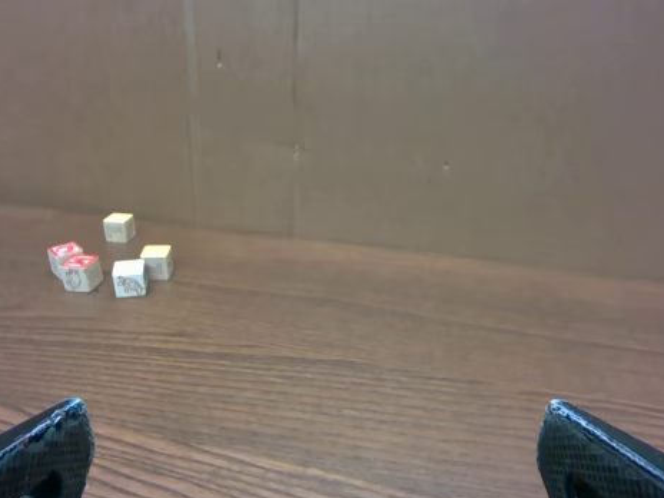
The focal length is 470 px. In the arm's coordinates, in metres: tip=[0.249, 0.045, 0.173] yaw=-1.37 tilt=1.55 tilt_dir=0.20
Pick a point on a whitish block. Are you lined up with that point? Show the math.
Whitish block: pixel (130, 281)
Going straight down, the gripper lands: below the picture
Gap right in the picture ≈ -0.187 m
Gap up in the picture ≈ 0.351 m
Picture right, in the arm's axes = (cos(yaw), sin(yaw)) = (cos(-1.37), sin(-1.37)) = (0.199, -0.980)
Picture up, in the arm's axes = (-sin(yaw), cos(yaw)) = (0.980, 0.199)
Move = gap right * picture right + gap up * picture up = -0.187 * (0.199, -0.980) + 0.351 * (0.980, 0.199) = (0.307, 0.253) m
New position = tip + move = (0.249, 0.045) + (0.307, 0.253) = (0.556, 0.298) m
Distance to move = sqrt(0.307^2 + 0.253^2) = 0.398 m
Lined up (within 0.02 m)? 0.398 >= 0.02, so no
